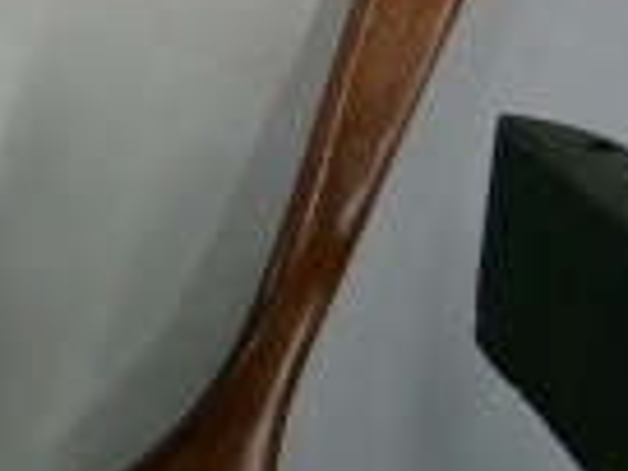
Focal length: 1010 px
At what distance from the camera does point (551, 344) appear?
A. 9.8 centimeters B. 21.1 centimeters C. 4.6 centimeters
A
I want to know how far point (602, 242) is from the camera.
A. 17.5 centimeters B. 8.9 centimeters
B
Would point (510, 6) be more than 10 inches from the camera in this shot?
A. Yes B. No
B
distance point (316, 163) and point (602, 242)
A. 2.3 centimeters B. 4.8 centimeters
B
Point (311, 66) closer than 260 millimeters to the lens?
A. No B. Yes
B
